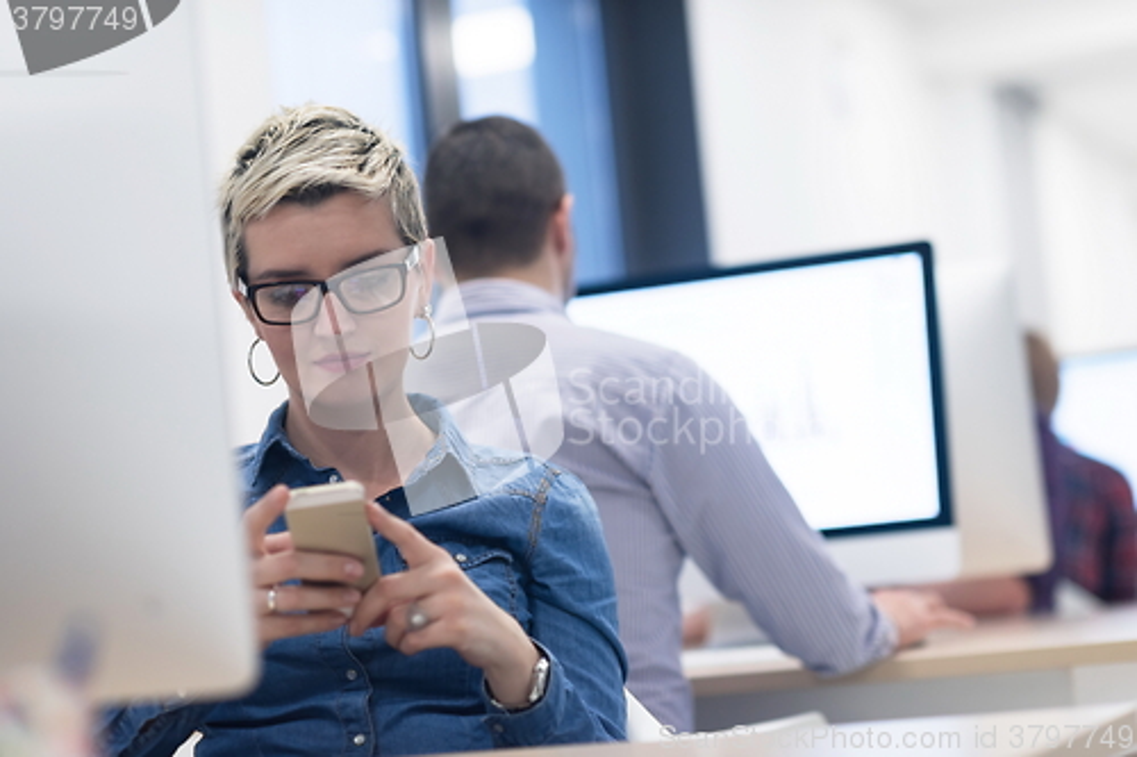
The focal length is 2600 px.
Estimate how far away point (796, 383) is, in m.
2.268
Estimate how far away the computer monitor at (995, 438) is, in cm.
232.4
